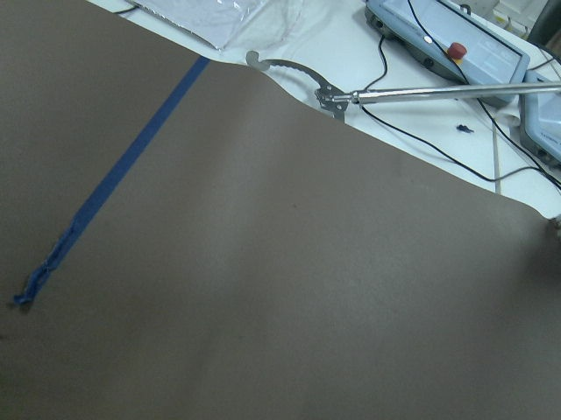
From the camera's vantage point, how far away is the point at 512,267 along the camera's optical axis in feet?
1.143

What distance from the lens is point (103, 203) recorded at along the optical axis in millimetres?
259

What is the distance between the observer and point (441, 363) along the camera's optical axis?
0.276 metres

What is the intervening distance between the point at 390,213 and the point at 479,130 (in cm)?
40.2

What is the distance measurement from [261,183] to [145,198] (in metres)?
0.085

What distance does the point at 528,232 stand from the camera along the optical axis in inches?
14.96

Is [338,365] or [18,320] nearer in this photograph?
[18,320]

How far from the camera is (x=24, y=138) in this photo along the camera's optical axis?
26.5cm

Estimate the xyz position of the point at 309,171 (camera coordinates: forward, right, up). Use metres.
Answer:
(0.332, 0.024, 0.034)

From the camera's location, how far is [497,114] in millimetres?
679

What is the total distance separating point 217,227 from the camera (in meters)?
0.277

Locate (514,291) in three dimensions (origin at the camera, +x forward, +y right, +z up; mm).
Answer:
(333, 191, -65)

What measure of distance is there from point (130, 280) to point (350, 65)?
50.3 centimetres

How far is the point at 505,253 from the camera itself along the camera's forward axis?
0.355 m

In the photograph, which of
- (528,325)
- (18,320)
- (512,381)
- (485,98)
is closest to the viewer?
(18,320)

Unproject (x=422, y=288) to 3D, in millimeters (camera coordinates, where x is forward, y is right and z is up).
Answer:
(305, 106, -57)

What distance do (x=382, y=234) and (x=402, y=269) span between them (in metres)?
0.031

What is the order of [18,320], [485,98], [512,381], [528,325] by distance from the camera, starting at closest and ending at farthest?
1. [18,320]
2. [512,381]
3. [528,325]
4. [485,98]

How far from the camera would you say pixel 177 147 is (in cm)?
30.1

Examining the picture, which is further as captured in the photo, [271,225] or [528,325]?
[528,325]

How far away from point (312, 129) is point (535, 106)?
1.740ft

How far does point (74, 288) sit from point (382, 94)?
45.7 cm

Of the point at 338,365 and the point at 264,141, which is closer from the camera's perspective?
the point at 338,365
